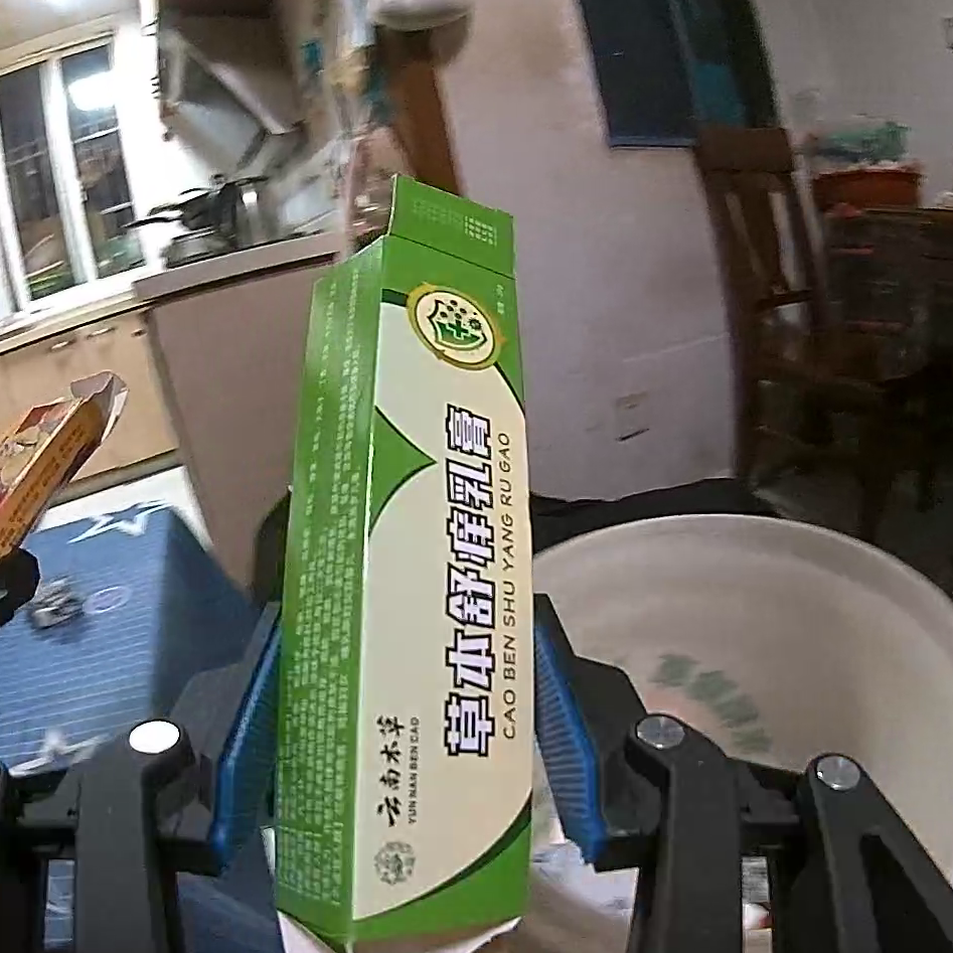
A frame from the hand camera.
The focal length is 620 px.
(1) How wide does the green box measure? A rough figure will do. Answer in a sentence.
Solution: The real width of the green box is roughly 47 mm.
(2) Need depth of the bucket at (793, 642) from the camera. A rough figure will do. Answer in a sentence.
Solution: The z-distance from the camera to the bucket at (793, 642) is 296 mm.
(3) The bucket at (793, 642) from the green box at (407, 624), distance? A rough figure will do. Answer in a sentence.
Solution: In the real scene, the bucket at (793, 642) and the green box at (407, 624) are separated by 302 mm, point to point.
